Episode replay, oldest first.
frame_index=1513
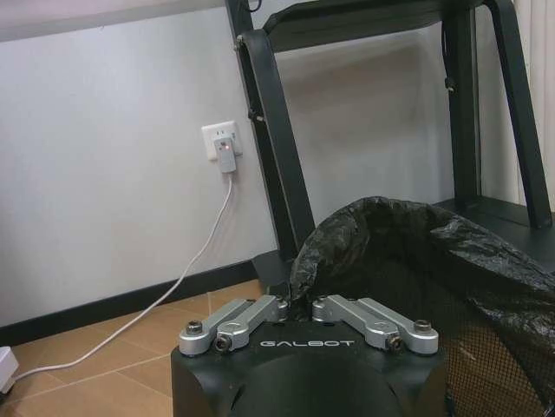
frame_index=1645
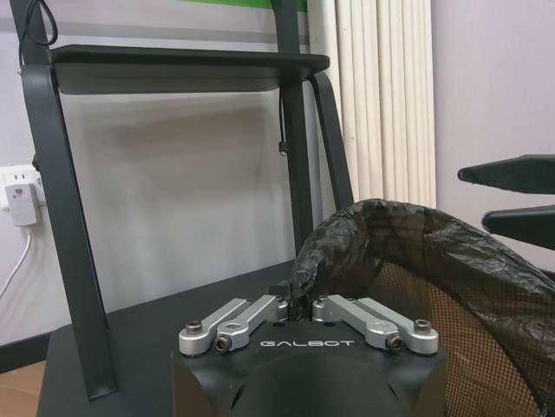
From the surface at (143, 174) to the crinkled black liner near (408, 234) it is sixty-nine centimetres.
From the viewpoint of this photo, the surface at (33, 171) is seventy-one centimetres away.
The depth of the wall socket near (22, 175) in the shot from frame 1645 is seventy centimetres.
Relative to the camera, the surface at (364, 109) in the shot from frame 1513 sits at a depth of ninety-two centimetres.
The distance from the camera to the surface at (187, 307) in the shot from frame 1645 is seventy-seven centimetres.
